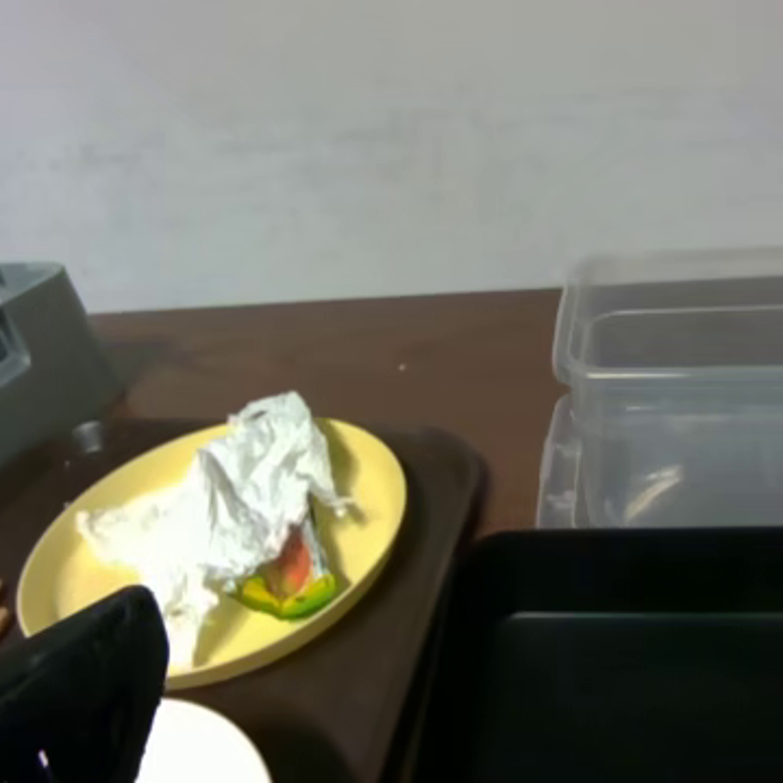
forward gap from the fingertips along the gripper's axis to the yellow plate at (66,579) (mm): 198
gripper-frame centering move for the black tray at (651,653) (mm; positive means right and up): 61, -145
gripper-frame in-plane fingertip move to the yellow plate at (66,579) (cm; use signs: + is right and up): -21.2, -15.5
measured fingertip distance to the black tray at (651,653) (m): 0.213
